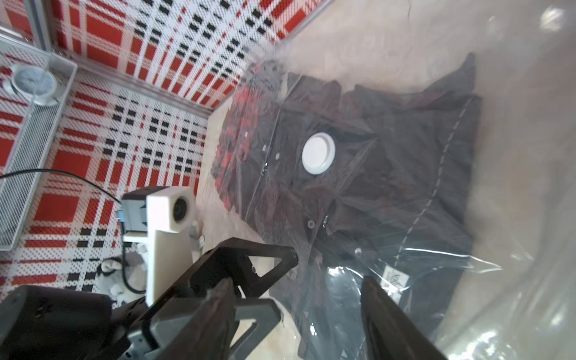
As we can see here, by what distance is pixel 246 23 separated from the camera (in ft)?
1.751

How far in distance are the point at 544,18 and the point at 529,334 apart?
26.0cm

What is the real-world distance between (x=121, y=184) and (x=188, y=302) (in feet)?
2.324

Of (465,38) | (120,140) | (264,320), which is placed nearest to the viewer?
(264,320)

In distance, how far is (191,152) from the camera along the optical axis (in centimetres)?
86.3

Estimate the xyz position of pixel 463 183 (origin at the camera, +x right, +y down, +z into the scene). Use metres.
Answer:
(0.173, 0.003, 0.207)

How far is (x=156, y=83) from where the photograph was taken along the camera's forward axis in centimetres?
75.6

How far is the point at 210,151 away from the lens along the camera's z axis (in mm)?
800

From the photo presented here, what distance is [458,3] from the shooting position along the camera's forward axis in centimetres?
25.1

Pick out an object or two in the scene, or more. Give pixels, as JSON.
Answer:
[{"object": "folded dark grey shirt", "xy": [400, 183]}, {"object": "red plaid shirt", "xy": [241, 124]}]

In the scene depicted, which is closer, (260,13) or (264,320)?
(264,320)

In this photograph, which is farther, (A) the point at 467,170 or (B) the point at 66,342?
(A) the point at 467,170

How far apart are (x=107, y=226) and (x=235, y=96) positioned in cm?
53.7

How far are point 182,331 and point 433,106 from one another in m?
0.295

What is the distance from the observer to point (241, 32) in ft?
1.836

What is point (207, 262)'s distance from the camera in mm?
211

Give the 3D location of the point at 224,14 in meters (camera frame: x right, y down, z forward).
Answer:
(-0.154, -0.376, 0.515)

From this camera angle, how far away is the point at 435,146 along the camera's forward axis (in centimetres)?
23.1
